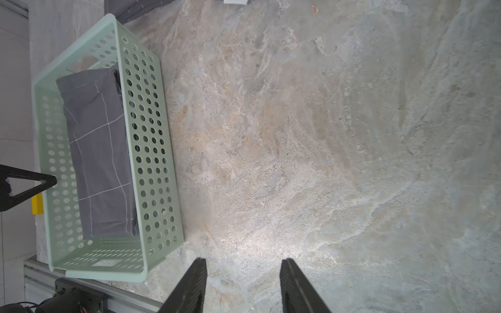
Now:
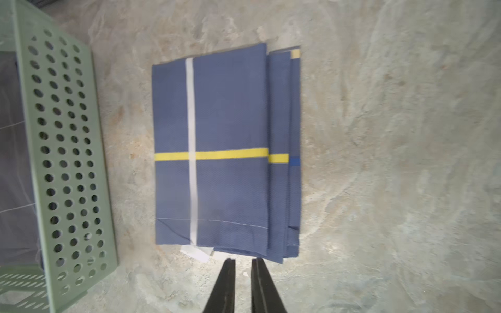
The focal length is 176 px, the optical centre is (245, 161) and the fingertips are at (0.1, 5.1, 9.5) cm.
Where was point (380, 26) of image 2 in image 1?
[450, 36]
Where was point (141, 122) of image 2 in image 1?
[202, 120]
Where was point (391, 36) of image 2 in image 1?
[463, 46]
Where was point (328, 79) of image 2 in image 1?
[386, 88]
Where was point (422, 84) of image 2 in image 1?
[496, 96]
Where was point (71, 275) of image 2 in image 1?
[155, 240]
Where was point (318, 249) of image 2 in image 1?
[361, 251]
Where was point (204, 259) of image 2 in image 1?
[247, 245]
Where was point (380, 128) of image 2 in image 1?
[441, 139]
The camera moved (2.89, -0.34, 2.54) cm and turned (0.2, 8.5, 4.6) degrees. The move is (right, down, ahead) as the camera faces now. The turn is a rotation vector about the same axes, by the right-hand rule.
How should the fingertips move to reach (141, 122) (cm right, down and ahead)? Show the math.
Same point in image 1: (202, 120)
Lens distortion: small
With the camera's turn undone = (202, 120) rotated by (-0.2, -8.5, -4.6) degrees = (170, 123)
Parallax in x = 170 - 141 = 29 px
Pixels from centre = 170 - 245 = -75 px
Depth = (focal length * move right - pixels from centre * move ahead) / parallax = (176 * 2.89 - (-75) * 2.54) / 29 = (508.64 - (-190.5)) / 29 = 699.14 / 29 = 24.1 cm
Right of the camera: about -14.2 cm
Down from the camera: about -5.0 cm
Offset = (right, down, depth) - fingertips = (-14.2, -5.0, 24.1) - (0.1, 5.1, 9.5) = (-14.3, -10.1, 14.6) cm
Is that point where the fingertips would close? no
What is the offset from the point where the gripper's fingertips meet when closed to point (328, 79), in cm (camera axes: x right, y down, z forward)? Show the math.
Same point in image 1: (386, 88)
Lens distortion: small, but non-square pixels can throw off triangulation
Estimated depth: about 18.7 cm
Right of the camera: about 8.9 cm
Down from the camera: about -8.2 cm
Offset = (right, down, depth) - fingertips = (8.9, -8.2, 18.7) - (0.1, 5.1, 9.5) = (8.8, -13.3, 9.2) cm
Is that point where the fingertips would close? no
